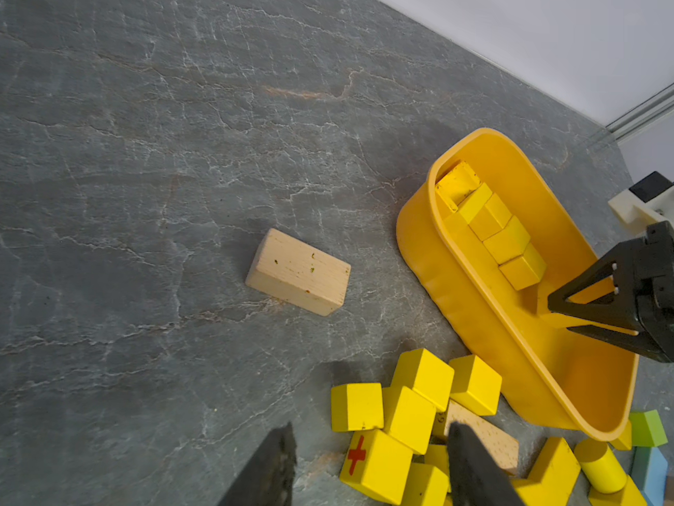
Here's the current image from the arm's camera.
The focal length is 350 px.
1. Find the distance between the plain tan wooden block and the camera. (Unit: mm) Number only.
219
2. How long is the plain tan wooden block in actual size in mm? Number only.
62
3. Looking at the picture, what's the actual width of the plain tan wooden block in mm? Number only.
38
